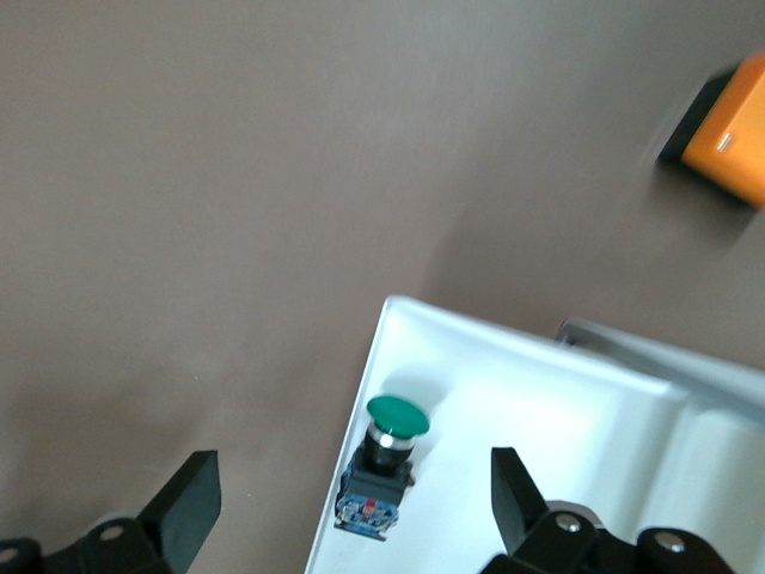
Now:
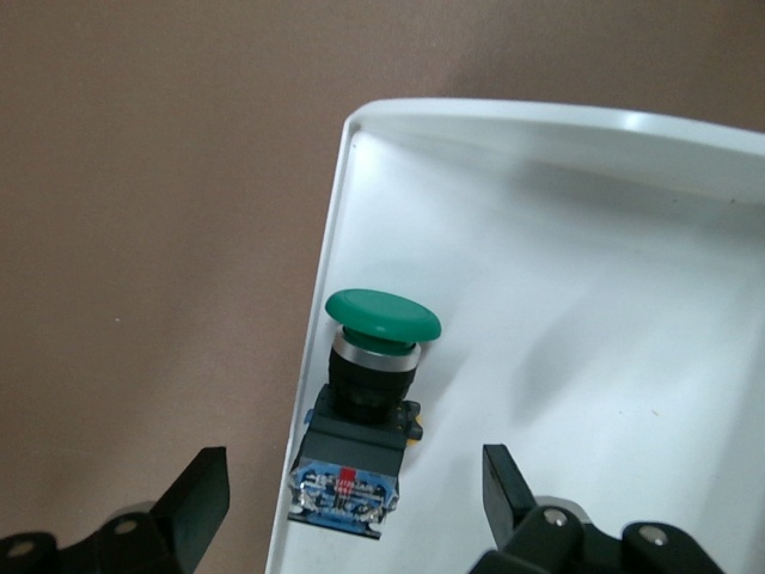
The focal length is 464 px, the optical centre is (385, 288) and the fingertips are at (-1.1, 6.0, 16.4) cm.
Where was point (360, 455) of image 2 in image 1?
[379, 492]
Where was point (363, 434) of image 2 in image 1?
[382, 481]
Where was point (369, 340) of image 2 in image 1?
[389, 429]
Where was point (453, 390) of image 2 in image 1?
[432, 456]
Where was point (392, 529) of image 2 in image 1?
[393, 535]
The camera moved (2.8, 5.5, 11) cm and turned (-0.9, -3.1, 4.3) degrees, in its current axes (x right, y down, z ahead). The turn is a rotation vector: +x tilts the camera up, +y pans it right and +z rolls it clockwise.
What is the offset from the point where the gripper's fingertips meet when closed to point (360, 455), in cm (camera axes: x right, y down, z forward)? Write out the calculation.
In image 1: (379, 492)
Lens distortion: small
Without the rotation = (379, 492) rotated by (0.9, 3.1, -4.3) degrees = (419, 483)
Disparity in x = 419 - 360 = 59 px
Pixels from centre = 419 - 385 = 34 px
Depth = (focal length * move right - pixels from centre * move ahead) / disparity = (464 * 2.8 - 34 * 11) / 59 = (1299.2 - 374) / 59 = 925.2 / 59 = 15.7 cm
Right of the camera = (x - centre x) * depth / focal length = (360 - 385) * 15.7 / 464 = -0.8 cm
Down from the camera = (y - centre y) * depth / focal length = (455 - 288) * 15.7 / 464 = 5.7 cm
From the fingertips = (right, down, depth) - fingertips = (-0.8, 5.7, 15.7) - (-1.1, 6.0, 16.4) = (0.3, -0.3, -0.7) cm
Between the fingers? yes
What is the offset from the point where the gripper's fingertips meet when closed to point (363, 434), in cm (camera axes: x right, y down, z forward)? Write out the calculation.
In image 1: (382, 481)
Lens distortion: small
Without the rotation = (382, 481) rotated by (0.9, 3.1, -4.3) degrees = (421, 472)
Disparity in x = 421 - 363 = 58 px
Pixels from centre = 421 - 385 = 36 px
Depth = (focal length * move right - pixels from centre * move ahead) / disparity = (464 * 2.8 - 36 * 11) / 58 = (1299.2 - 396) / 58 = 903.2 / 58 = 15.6 cm
Right of the camera = (x - centre x) * depth / focal length = (363 - 385) * 15.6 / 464 = -0.7 cm
Down from the camera = (y - centre y) * depth / focal length = (434 - 288) * 15.6 / 464 = 4.9 cm
From the fingertips = (right, down, depth) - fingertips = (-0.7, 4.9, 15.6) - (-1.1, 6.0, 16.4) = (0.4, -1.1, -0.8) cm
Between the fingers? maybe
